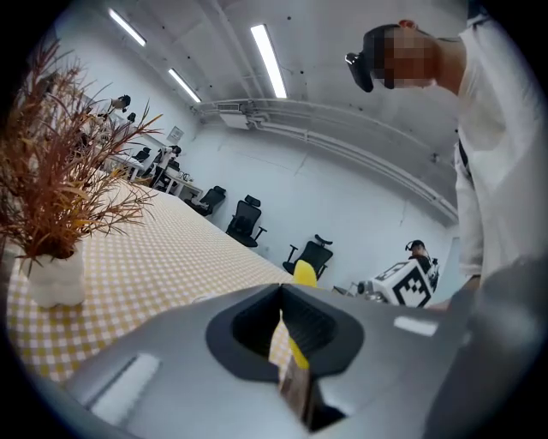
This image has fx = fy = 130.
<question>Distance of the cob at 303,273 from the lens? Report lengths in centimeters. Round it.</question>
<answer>It's about 17 centimeters away.</answer>
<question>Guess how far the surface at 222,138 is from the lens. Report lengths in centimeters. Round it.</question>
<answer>The depth is 344 centimeters.</answer>
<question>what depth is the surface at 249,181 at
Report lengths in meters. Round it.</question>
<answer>It's roughly 2.89 meters from the lens.</answer>
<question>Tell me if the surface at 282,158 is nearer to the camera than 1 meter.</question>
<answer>nope</answer>
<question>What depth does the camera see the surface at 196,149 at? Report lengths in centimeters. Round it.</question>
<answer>The depth is 367 centimeters.</answer>
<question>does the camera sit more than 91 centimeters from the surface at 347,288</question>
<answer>yep</answer>
